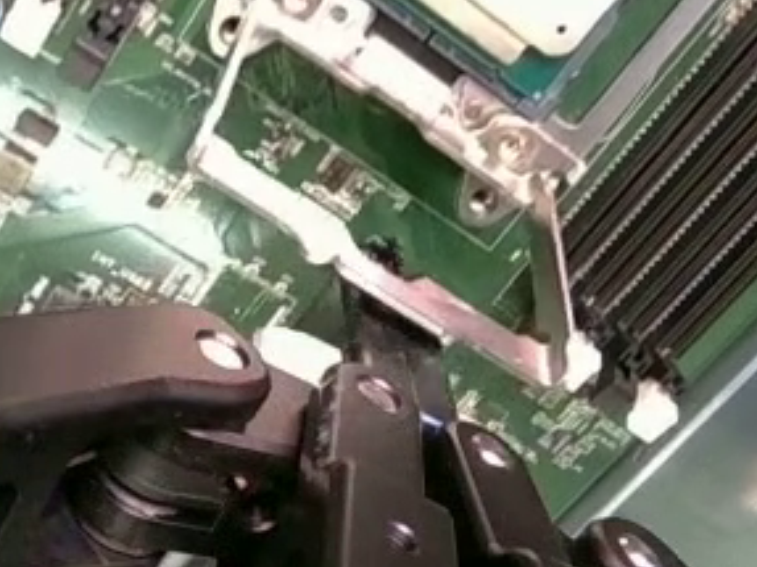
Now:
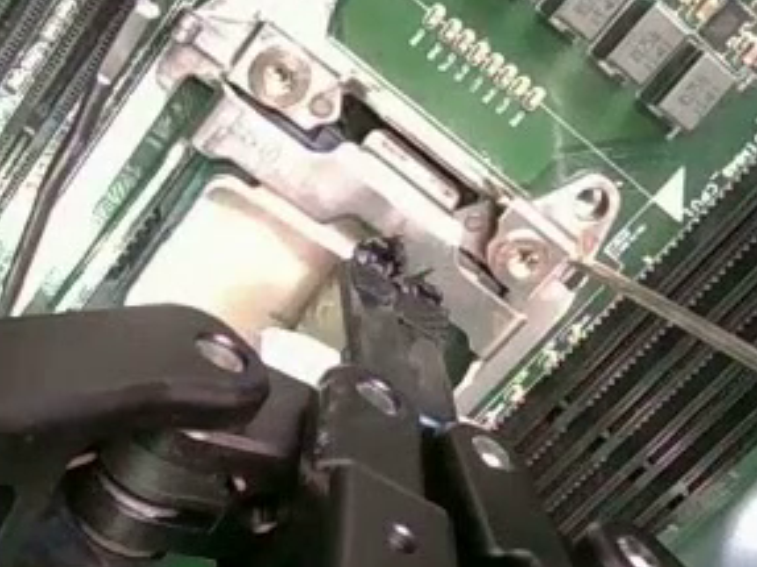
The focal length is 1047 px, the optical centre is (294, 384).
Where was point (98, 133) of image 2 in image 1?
out of view
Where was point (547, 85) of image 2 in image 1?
out of view
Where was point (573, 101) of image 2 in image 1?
out of view
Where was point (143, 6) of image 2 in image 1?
out of view
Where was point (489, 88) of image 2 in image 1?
out of view
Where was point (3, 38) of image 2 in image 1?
out of view
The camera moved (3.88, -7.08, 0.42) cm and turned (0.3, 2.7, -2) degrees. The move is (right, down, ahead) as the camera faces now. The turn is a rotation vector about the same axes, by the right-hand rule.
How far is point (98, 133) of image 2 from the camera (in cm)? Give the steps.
In image 1: out of view, so can't triangulate
Depth by eye ≈ 15.3 cm
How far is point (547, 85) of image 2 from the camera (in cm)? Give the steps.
In image 1: out of view, so can't triangulate
Depth by eye ≈ 15.4 cm
